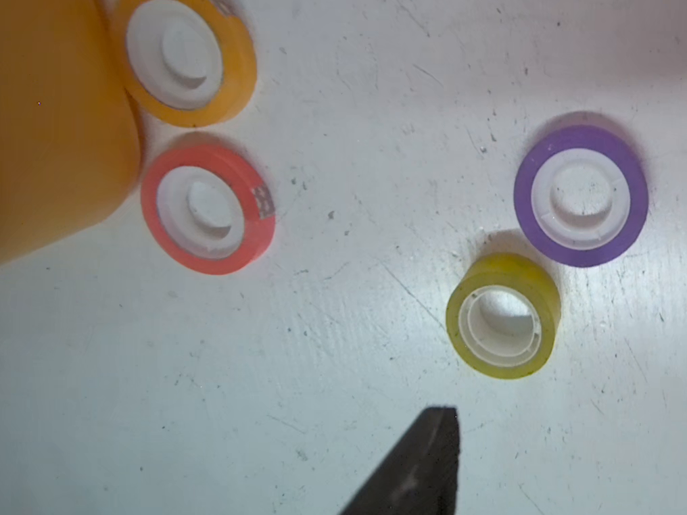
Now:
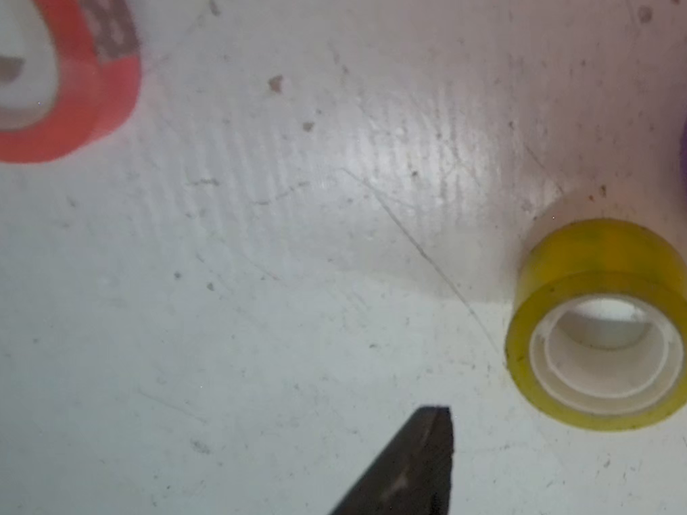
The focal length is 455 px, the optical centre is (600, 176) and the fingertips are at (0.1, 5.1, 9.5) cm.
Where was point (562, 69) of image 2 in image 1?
[454, 181]
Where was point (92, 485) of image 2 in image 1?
[239, 499]
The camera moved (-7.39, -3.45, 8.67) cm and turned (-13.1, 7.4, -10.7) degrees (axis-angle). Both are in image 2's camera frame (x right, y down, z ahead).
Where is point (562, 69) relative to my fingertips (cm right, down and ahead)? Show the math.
Match in image 1: (454, 181)
Lens distortion: small
Without the rotation = (454, 181) rotated by (13.1, -7.4, 10.7) degrees = (392, 37)
Shift in x = 392 - 562 = -170 px
Pixels from centre = 392 - 600 = -208 px
Depth = (focal length * move right - pixels from centre * move ahead) / shift = (455 * (-7.39) - (-208) * 8.67) / (-170) = (-3362.45 - (-1803.36)) / (-170) = -1559.09 / (-170) = 9.2 cm
Right of the camera ≈ -0.8 cm
Down from the camera ≈ -2.0 cm
From the fingertips = (right, down, depth) - fingertips = (-0.8, -2.0, 9.2) - (0.1, 5.1, 9.5) = (-0.9, -7.1, -0.3) cm
Between the fingers? no
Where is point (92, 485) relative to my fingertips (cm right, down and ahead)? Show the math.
Match in image 1: (239, 499)
Lens distortion: small
Without the rotation = (239, 499) rotated by (13.1, -7.4, 10.7) degrees = (136, 316)
Shift in y = 316 - 485 = -169 px
Pixels from centre = 316 - 176 = 140 px
Depth = (focal length * move down - pixels from centre * move ahead) / shift = (455 * (-3.45) - 140 * 8.67) / (-169) = (-1569.75 - 1213.8) / (-169) = -2783.55 / (-169) = 16.5 cm
Right of the camera ≈ -18.5 cm
Down from the camera ≈ 10.5 cm
From the fingertips = (right, down, depth) - fingertips = (-18.5, 10.5, 16.5) - (0.1, 5.1, 9.5) = (-18.6, 5.4, 7.0) cm
Between the fingers? no
